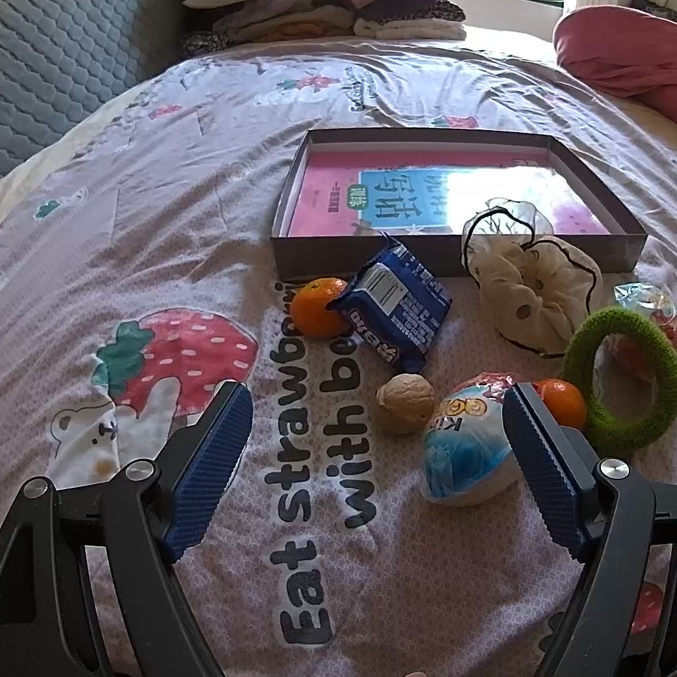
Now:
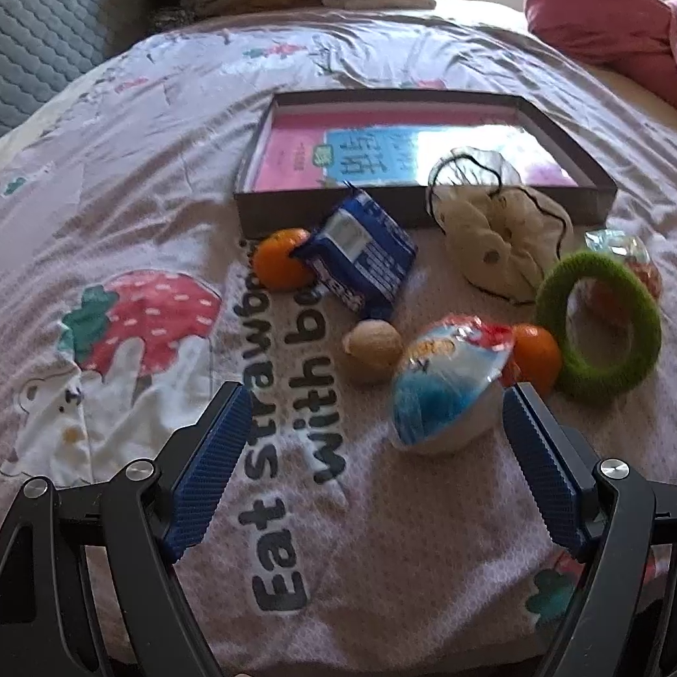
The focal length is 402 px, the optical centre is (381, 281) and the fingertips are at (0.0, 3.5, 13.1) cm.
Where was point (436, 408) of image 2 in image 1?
[467, 466]
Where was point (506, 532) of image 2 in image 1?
[525, 578]
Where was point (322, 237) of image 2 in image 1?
[359, 289]
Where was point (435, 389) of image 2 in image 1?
[466, 448]
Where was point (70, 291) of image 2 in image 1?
[105, 325]
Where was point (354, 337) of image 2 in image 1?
[389, 390]
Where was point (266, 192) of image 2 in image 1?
[303, 237]
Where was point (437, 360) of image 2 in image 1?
[469, 419]
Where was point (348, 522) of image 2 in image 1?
[376, 566]
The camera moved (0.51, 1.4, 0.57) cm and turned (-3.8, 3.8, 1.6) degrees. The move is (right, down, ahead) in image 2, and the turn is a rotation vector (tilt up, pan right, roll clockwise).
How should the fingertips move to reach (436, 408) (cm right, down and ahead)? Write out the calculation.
In image 1: (467, 466)
Lens distortion: too large to triangulate
Estimated depth ≈ 14.4 cm
Right of the camera ≈ 2.1 cm
Down from the camera ≈ 4.8 cm
From the fingertips = (right, down, depth) − fingertips = (2.1, 4.8, 14.4) − (0.0, 3.5, 13.1) = (2.1, 1.3, 1.3) cm
Between the fingers? maybe
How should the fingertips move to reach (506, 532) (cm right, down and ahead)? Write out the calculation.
In image 1: (525, 578)
Lens distortion: too large to triangulate
Estimated depth ≈ 14.2 cm
Right of the camera ≈ 5.3 cm
Down from the camera ≈ 10.7 cm
From the fingertips = (right, down, depth) − fingertips = (5.3, 10.7, 14.2) − (0.0, 3.5, 13.1) = (5.3, 7.2, 1.1) cm
Between the fingers? no
